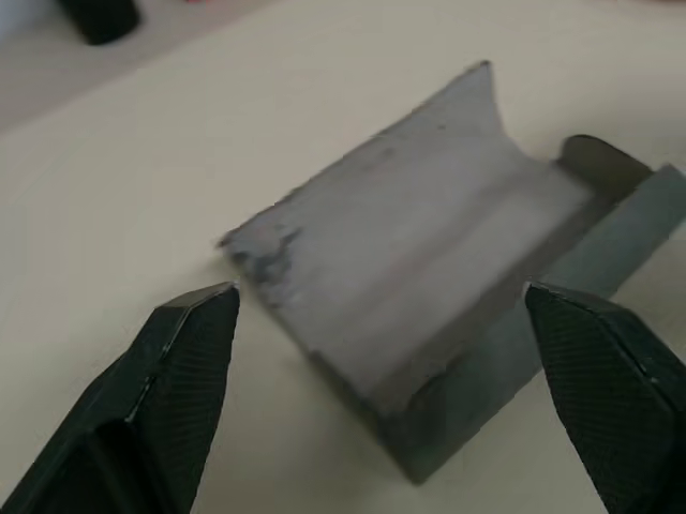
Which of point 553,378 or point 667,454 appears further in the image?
point 553,378

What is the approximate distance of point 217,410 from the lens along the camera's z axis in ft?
0.276

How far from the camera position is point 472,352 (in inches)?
4.93

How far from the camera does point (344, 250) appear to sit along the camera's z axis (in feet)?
0.614

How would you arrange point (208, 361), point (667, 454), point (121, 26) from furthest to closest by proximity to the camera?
point (121, 26)
point (208, 361)
point (667, 454)

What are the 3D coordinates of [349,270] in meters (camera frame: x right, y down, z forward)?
(0.003, 0.005, 0.186)

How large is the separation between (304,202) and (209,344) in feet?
0.327

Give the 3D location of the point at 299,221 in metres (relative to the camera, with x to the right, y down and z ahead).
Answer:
(-0.017, -0.015, 0.173)

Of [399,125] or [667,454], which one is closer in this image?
[667,454]

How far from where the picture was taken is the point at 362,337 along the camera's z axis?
16.7 centimetres

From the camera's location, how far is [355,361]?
0.161 metres

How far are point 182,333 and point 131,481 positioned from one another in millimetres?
22

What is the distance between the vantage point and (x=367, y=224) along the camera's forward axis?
190mm

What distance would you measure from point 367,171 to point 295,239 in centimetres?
4.3

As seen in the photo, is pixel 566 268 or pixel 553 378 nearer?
pixel 553 378

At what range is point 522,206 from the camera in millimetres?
191

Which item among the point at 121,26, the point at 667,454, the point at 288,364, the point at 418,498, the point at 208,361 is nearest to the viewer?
the point at 667,454

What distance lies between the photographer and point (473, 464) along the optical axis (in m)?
0.131

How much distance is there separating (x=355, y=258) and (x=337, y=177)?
0.121 feet

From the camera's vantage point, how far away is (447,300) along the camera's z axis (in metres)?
0.172

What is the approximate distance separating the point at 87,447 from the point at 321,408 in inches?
4.15

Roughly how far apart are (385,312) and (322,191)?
56 mm

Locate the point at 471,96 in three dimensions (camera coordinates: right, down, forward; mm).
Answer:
(59, -74, 193)
